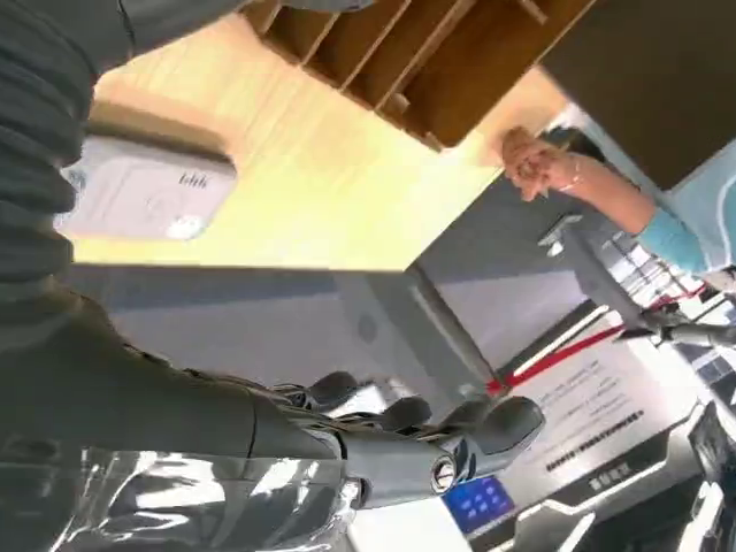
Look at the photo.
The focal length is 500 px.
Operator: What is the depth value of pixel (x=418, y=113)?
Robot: I'd estimate 348 mm.
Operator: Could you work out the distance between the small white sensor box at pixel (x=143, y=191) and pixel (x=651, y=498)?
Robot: Estimated: 8023 mm.
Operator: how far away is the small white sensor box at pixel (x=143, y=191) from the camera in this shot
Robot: I'd say 379 mm.
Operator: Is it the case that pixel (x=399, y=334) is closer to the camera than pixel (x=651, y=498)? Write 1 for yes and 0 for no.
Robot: 1
